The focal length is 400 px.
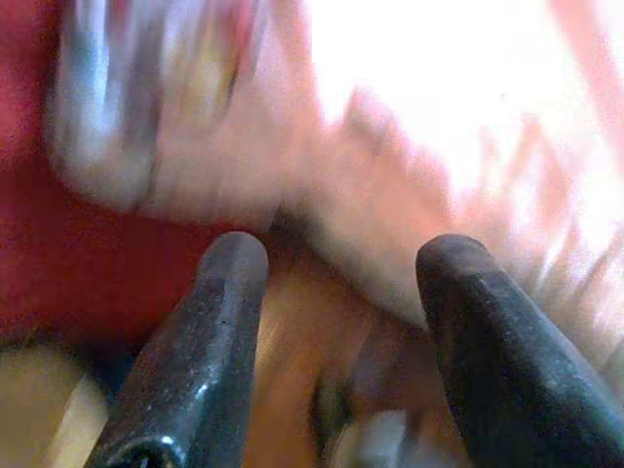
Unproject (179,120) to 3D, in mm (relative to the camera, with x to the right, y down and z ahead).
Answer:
(-104, -87, 304)

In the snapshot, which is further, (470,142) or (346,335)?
(346,335)

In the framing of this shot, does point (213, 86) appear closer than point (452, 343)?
No

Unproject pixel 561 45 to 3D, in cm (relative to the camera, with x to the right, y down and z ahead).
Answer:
(15.5, -11.7, 24.3)

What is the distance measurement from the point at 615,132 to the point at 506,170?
6.6cm

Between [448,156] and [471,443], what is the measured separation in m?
0.213

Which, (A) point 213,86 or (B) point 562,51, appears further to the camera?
(A) point 213,86

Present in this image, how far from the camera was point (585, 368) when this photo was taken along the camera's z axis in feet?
0.189

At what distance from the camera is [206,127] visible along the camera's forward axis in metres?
0.304

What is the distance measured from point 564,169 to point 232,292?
0.250 meters

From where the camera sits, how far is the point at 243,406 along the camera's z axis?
72 millimetres

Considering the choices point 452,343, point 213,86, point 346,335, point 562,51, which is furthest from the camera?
point 346,335

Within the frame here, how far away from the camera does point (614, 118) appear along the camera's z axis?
0.783ft

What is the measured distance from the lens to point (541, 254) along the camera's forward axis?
26.4 centimetres

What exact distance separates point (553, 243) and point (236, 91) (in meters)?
0.242

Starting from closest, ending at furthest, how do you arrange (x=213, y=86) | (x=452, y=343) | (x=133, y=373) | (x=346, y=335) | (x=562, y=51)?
(x=133, y=373) < (x=452, y=343) < (x=562, y=51) < (x=213, y=86) < (x=346, y=335)

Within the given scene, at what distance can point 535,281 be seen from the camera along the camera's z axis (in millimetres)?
278

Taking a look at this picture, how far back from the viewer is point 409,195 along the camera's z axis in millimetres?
285

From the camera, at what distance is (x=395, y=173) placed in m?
0.280

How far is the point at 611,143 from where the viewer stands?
0.240 m

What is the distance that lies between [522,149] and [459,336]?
21.3 centimetres

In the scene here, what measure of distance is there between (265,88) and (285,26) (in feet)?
0.138

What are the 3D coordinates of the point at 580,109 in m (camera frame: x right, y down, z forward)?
(0.165, -0.076, 0.241)
